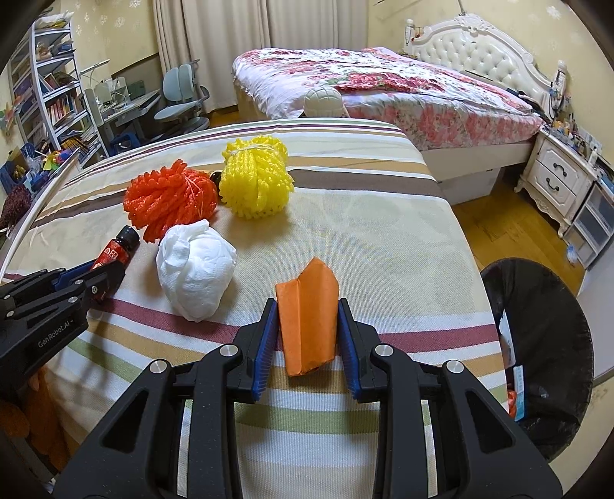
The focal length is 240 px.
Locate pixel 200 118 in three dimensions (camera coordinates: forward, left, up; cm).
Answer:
(203.6, 113.1, 136.4)

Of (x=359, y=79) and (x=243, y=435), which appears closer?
(x=243, y=435)

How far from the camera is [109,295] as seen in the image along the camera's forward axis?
5.27 inches

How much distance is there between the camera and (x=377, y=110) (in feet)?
1.75

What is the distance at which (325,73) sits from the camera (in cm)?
59.1

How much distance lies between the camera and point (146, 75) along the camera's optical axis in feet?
5.28

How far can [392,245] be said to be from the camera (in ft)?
0.51

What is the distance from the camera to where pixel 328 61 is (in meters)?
0.90

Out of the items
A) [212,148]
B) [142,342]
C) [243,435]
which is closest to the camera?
[243,435]

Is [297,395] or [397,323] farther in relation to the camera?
[397,323]

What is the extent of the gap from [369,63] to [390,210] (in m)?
1.28

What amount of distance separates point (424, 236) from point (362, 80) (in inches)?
23.72

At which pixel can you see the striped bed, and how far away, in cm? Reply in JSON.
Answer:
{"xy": [345, 230], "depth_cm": 16.6}

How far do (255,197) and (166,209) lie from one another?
2.34 inches

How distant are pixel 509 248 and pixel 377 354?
1.33 meters

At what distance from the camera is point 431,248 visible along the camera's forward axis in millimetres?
153

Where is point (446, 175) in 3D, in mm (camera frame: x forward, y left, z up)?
(855, -590, 308)

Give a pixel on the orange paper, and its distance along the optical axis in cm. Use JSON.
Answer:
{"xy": [307, 326], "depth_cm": 10.4}

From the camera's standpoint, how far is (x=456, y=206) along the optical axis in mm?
1113

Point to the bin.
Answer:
(552, 345)
